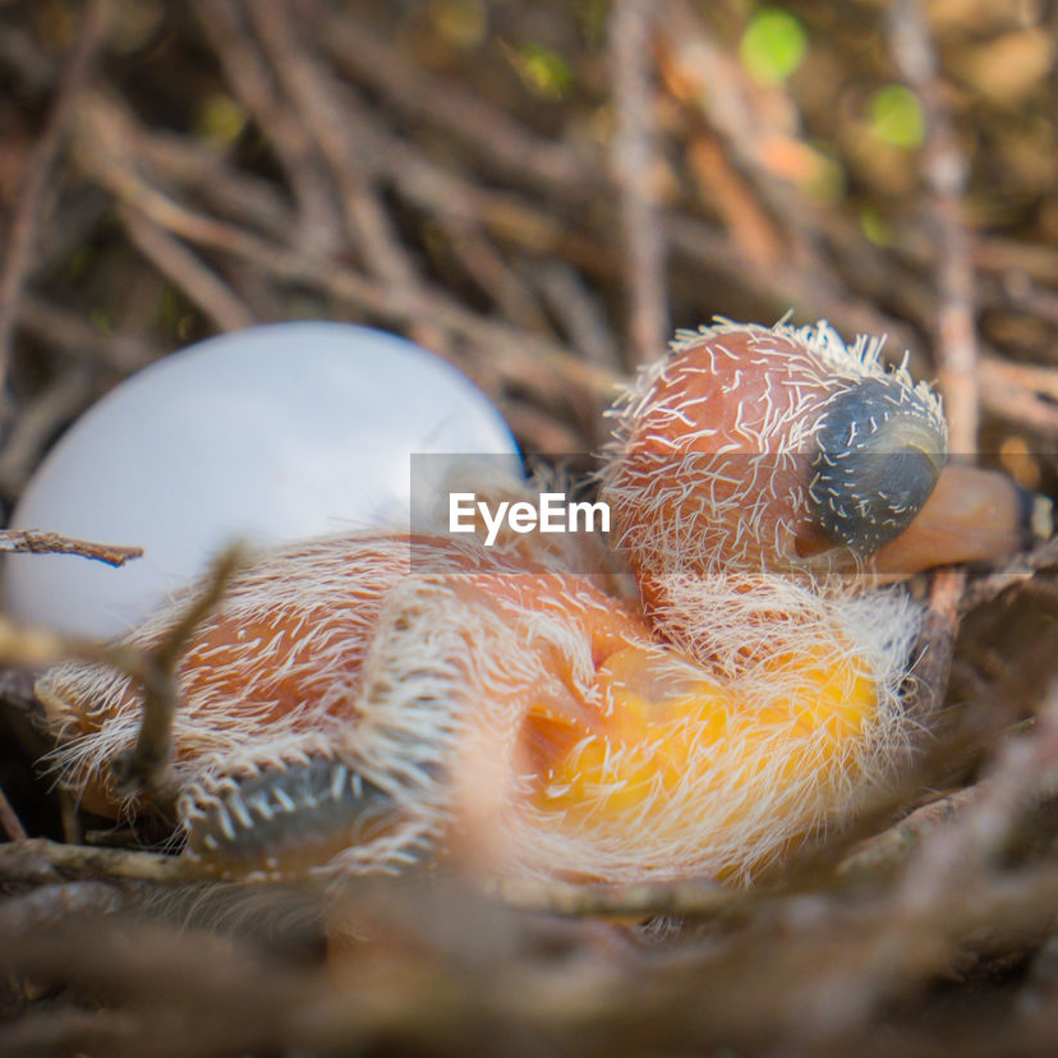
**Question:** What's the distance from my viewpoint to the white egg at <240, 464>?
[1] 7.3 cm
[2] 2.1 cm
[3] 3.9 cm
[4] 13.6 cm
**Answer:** 1

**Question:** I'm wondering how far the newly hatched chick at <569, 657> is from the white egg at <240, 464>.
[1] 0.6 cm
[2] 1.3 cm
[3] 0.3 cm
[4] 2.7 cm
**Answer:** 4

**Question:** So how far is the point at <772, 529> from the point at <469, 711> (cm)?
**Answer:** 2.0 cm

